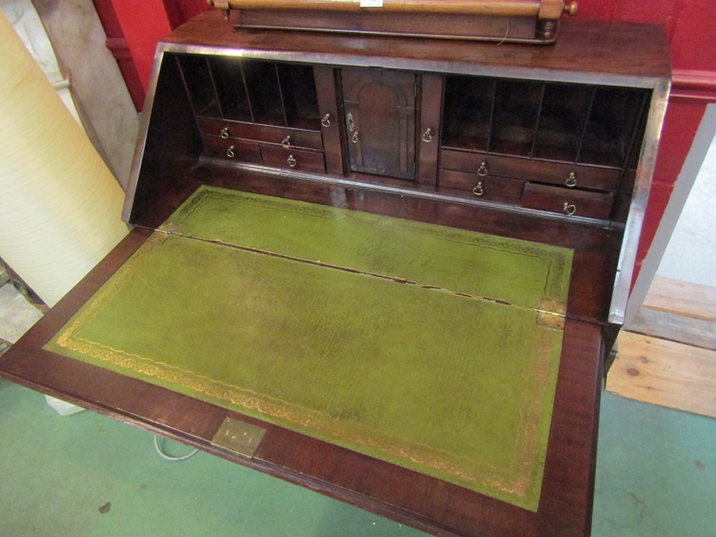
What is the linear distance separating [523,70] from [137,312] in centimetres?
103

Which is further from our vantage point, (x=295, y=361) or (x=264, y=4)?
(x=264, y=4)

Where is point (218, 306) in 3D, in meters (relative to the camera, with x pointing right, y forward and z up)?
(-0.33, 1.17, -0.09)

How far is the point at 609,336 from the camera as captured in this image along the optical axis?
3.39 ft

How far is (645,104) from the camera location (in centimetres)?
105

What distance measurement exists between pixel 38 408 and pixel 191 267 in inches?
44.9

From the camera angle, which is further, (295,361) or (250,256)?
(250,256)

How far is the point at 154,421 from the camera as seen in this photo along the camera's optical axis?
3.22ft

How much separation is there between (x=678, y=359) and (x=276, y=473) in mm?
1562

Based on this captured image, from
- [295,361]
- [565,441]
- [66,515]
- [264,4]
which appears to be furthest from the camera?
[66,515]

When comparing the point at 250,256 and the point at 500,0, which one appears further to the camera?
the point at 250,256

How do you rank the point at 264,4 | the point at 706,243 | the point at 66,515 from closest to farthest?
1. the point at 264,4
2. the point at 66,515
3. the point at 706,243

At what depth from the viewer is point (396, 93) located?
3.96ft

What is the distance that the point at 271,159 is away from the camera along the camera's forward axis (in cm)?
150

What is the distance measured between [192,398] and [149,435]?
3.15 ft

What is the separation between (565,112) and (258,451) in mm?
1124

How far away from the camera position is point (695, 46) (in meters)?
1.21

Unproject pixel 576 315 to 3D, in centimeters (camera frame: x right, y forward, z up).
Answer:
(47, 106, -10)

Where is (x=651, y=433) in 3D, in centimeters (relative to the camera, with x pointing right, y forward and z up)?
(98, 165, -55)

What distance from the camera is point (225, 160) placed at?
61.9 inches

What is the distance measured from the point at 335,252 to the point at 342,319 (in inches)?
9.0

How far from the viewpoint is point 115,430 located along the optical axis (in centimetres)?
180

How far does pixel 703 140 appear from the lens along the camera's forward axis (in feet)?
4.47
